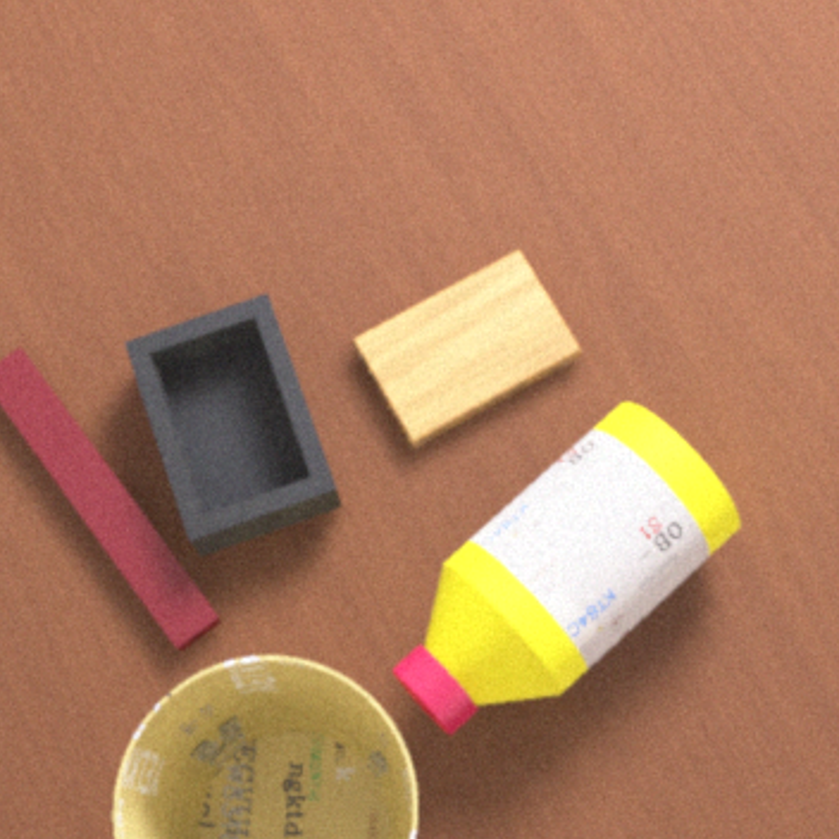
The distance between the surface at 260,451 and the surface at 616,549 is 14.4 cm.
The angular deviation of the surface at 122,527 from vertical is 90°.
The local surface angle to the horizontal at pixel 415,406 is 0°.
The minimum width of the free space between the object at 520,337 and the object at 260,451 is 2.4 cm.
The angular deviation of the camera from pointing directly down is 16°.
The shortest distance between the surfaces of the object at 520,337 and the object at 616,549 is 3.4 cm.
